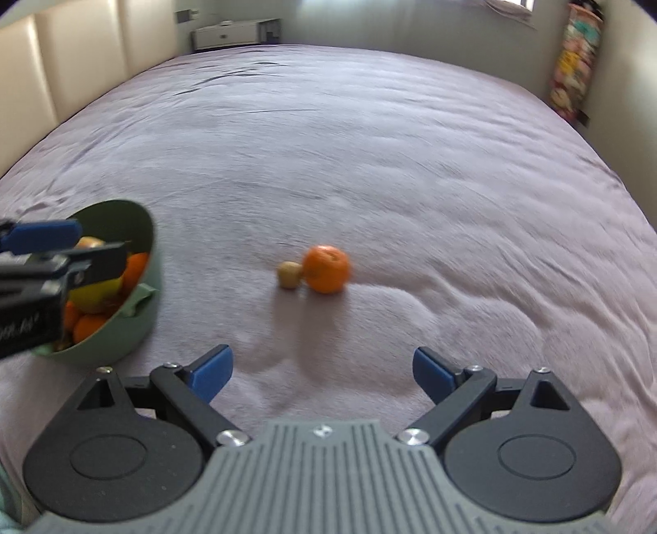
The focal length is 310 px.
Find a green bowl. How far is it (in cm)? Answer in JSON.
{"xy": [119, 328], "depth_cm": 20.9}
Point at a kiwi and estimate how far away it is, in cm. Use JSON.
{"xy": [289, 275], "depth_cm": 30.2}
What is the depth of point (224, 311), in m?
0.289
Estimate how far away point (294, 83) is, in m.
0.756
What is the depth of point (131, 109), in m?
0.712
